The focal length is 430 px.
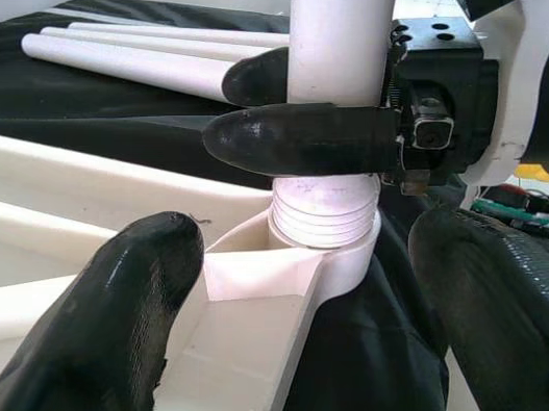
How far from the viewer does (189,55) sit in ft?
1.43

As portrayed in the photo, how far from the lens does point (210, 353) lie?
19.5cm

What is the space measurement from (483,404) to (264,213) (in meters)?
0.16

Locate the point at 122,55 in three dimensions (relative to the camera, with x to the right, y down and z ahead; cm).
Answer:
(-16.9, -16.6, 46.7)

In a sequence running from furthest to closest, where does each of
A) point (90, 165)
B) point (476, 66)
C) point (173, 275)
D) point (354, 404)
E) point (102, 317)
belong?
1. point (90, 165)
2. point (354, 404)
3. point (476, 66)
4. point (173, 275)
5. point (102, 317)

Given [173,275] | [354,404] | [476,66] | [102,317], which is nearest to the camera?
[102,317]

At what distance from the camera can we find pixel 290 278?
0.695 ft

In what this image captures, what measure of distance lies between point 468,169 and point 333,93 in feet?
0.20

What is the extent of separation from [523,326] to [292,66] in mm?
129

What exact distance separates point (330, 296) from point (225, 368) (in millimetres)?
68

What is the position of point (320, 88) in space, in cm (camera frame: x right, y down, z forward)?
(1.7, -4.3, 15.8)

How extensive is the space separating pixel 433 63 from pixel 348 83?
31 millimetres

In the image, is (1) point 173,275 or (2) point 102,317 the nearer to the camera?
(2) point 102,317

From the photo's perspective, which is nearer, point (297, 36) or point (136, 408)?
point (136, 408)

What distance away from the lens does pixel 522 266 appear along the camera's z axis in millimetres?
66

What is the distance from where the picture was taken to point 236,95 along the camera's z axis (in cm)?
20.3

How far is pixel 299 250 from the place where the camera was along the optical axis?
204 millimetres

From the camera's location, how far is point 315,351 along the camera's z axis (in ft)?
0.66

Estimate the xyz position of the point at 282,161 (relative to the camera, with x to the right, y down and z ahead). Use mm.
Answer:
(3, -15, 147)

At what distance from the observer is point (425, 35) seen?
145mm

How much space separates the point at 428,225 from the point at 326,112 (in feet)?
0.20

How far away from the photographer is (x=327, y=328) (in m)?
0.21
